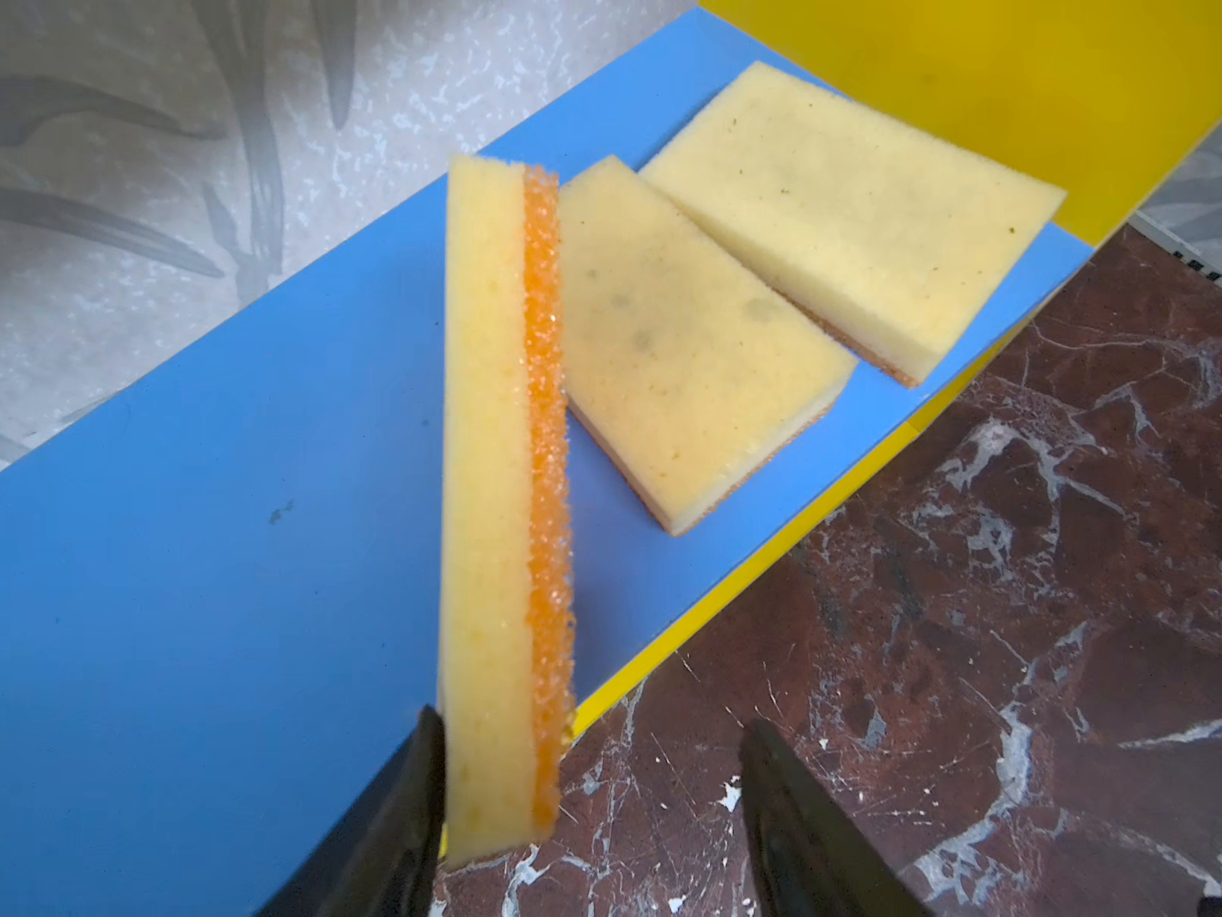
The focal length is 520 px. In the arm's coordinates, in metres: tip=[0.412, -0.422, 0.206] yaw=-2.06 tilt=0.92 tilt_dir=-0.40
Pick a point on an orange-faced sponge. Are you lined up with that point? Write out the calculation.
Orange-faced sponge: at (507, 632)
Spot straight below the gripper: (589, 754)
Offset right in the picture: about -0.011 m
Offset up in the picture: about 0.018 m
Picture right, in the arm's axes = (cos(yaw), sin(yaw)) = (cos(-2.06), sin(-2.06)) = (-0.470, -0.883)
Picture up, in the arm's axes = (-sin(yaw), cos(yaw)) = (0.883, -0.470)
Move = offset right * picture right + offset up * picture up = -0.011 * (-0.470, -0.883) + 0.018 * (0.883, -0.470) = (0.021, 0.001) m
Goal = tip + move = (0.412, -0.422) + (0.021, 0.001) = (0.433, -0.421) m
Distance to move = sqrt(0.021^2 + 0.001^2) = 0.021 m
Lined up (within 0.02 m)? 0.021 >= 0.02, so no
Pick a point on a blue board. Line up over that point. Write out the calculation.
Blue board: at (150, 632)
Spot straight below the gripper: (589, 754)
Offset right in the picture: about -0.151 m
Offset up in the picture: about 0.032 m
Picture right, in the arm's axes = (cos(yaw), sin(yaw)) = (cos(-2.06), sin(-2.06)) = (-0.470, -0.883)
Picture up, in the arm's axes = (-sin(yaw), cos(yaw)) = (0.883, -0.470)
Move = offset right * picture right + offset up * picture up = -0.151 * (-0.470, -0.883) + 0.032 * (0.883, -0.470) = (0.099, 0.118) m
Goal = tip + move = (0.412, -0.422) + (0.099, 0.118) = (0.511, -0.304) m
Distance to move = sqrt(0.099^2 + 0.118^2) = 0.154 m
Lined up already (within 0.02 m)? 0.154 >= 0.02, so no
